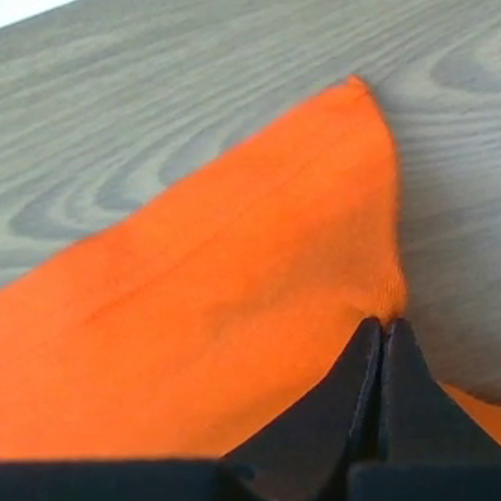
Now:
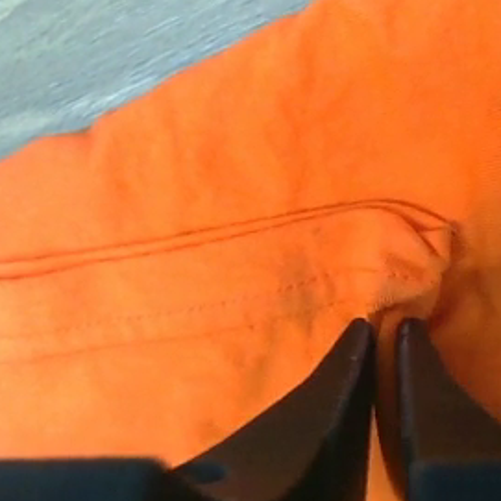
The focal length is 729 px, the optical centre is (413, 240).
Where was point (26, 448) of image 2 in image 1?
out of view
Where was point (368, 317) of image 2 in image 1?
moved
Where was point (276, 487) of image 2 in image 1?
on the gripper
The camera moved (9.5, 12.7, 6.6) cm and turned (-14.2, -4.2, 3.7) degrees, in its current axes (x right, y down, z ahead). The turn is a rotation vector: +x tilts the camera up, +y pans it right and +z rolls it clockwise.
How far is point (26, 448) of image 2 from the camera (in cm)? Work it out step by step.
In image 1: out of view, so can't triangulate
Estimated depth ~ 17.4 cm
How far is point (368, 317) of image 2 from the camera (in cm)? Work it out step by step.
In image 1: it moved, so can't triangulate
Estimated depth ~ 14.6 cm
